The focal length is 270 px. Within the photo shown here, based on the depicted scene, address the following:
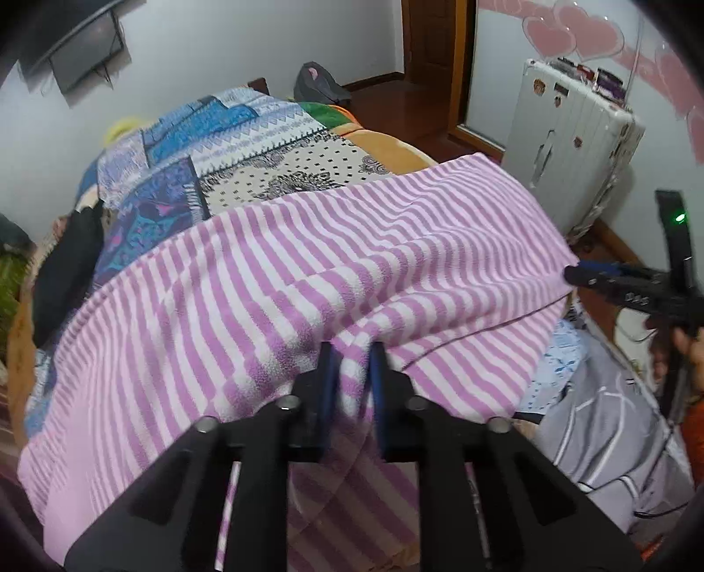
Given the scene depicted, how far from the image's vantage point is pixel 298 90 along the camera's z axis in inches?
53.77

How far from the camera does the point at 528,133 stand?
2.043 feet

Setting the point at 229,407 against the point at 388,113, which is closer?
the point at 229,407

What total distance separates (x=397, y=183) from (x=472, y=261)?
0.125m

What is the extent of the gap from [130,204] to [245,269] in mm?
331

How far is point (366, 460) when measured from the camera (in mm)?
102

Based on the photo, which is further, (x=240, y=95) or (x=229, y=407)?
(x=240, y=95)

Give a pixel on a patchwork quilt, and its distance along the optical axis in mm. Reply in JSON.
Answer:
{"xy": [229, 145], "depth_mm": 373}

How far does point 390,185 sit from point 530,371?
21.1 cm

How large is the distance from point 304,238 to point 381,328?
9.4cm

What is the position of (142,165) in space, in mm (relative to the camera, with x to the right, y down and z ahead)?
(-508, -287, 459)

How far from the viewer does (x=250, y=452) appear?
5.6 cm

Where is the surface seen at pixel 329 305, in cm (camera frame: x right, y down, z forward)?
(-1.1, 1.0, 13.3)

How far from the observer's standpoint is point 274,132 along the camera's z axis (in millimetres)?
395

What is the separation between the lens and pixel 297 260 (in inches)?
6.79

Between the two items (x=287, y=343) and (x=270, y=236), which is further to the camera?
(x=270, y=236)

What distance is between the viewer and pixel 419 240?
0.170 metres

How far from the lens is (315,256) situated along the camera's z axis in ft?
0.580
